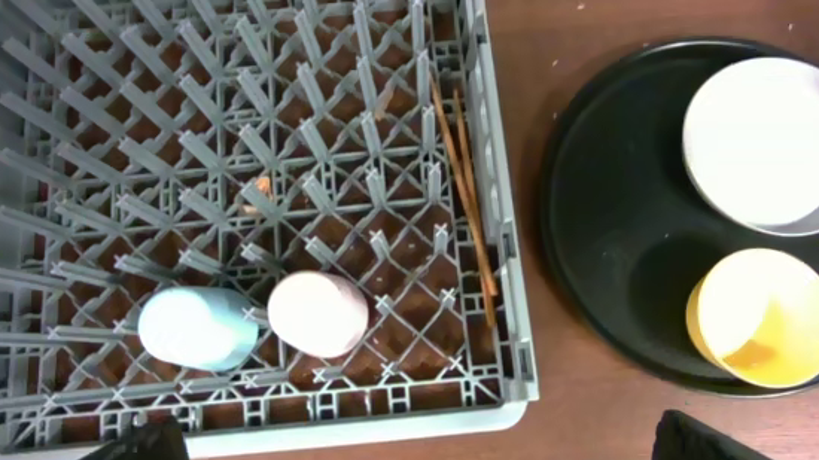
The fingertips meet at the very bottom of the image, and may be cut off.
Compute the distance from the fingertips to the round black tray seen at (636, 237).
=> 44.5 cm
